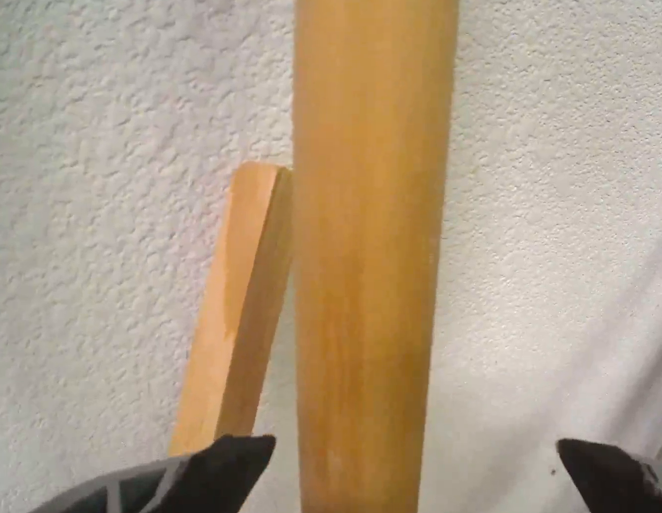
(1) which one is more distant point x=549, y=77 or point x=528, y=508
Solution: point x=528, y=508
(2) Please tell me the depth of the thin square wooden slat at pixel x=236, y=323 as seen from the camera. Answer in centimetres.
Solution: 15.6
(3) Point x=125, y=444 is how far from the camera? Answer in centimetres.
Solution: 21.5
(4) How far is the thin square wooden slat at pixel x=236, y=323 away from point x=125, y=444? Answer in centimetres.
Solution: 10.7
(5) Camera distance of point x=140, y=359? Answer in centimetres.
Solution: 19.9
